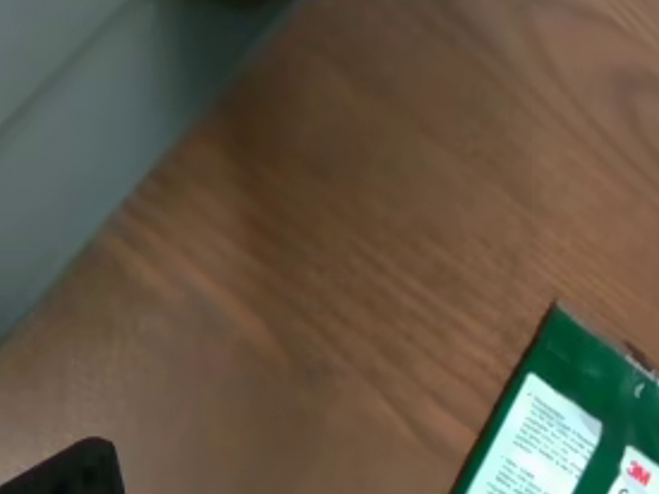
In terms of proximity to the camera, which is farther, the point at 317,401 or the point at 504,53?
the point at 504,53

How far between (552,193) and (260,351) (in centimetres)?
18.7

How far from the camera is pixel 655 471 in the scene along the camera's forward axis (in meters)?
0.41

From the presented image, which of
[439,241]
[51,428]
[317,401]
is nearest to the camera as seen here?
[51,428]

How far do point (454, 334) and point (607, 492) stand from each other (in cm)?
11.9

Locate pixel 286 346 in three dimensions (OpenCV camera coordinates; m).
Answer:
(-0.019, 0.047, 0.383)

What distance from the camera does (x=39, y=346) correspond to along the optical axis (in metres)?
0.36

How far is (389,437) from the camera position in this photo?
0.39 m

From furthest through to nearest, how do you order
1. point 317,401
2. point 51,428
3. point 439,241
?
point 439,241 → point 317,401 → point 51,428

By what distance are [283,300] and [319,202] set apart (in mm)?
53

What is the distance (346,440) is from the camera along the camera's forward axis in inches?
15.06

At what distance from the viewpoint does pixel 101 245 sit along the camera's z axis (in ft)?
1.21

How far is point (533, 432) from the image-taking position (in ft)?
1.31

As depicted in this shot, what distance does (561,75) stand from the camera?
0.45 metres

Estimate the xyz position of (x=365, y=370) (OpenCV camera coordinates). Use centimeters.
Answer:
(1.9, 6.1, 39.0)

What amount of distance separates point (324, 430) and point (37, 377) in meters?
0.13

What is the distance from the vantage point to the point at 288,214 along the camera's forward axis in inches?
15.47

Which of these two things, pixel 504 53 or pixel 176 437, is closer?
pixel 176 437

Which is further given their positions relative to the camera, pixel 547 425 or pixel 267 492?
pixel 547 425

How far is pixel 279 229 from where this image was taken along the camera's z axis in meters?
0.39

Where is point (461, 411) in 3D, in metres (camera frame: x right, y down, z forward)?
(0.069, 0.085, 0.400)

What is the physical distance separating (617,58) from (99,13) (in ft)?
0.98

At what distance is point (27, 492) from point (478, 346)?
34.4 cm
